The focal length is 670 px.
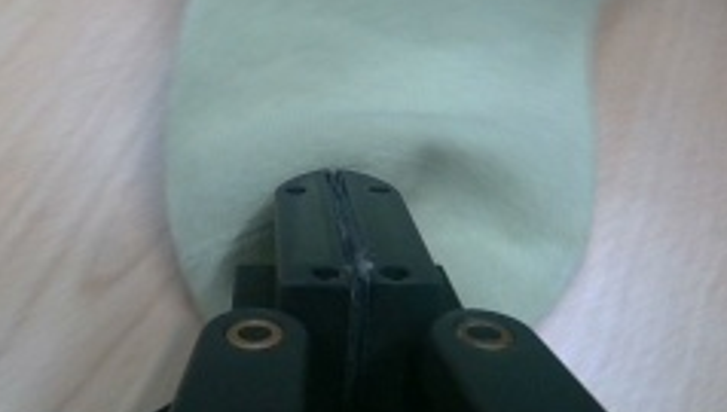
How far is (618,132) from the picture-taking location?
0.138 m

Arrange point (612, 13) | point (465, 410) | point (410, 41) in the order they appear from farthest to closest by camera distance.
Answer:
point (612, 13) > point (410, 41) > point (465, 410)

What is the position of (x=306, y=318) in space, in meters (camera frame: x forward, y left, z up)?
(0.076, 0.007, -0.013)

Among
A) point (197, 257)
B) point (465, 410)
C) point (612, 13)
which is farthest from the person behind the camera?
point (612, 13)

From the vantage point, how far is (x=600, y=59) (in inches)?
5.77

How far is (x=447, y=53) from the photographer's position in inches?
5.42

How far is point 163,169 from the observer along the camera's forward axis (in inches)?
4.31

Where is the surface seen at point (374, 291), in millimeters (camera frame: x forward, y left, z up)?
(76, -1, -10)

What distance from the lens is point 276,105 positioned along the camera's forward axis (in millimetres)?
113

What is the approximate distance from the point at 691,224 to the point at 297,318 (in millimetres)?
87

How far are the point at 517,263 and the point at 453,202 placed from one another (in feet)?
0.044

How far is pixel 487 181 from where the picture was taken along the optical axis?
10.9cm

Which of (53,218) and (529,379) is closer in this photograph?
(529,379)

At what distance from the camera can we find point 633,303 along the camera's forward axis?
121 millimetres

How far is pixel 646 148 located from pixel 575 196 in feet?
0.100

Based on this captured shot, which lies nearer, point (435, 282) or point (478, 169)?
point (435, 282)

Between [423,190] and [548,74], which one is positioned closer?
[423,190]

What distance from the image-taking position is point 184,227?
103 mm

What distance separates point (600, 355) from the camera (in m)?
0.115

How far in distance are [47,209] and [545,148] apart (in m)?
0.086

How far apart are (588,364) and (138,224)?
0.078 meters

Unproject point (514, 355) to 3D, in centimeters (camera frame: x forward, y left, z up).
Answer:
(7.0, -1.5, -1.5)

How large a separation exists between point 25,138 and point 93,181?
16mm
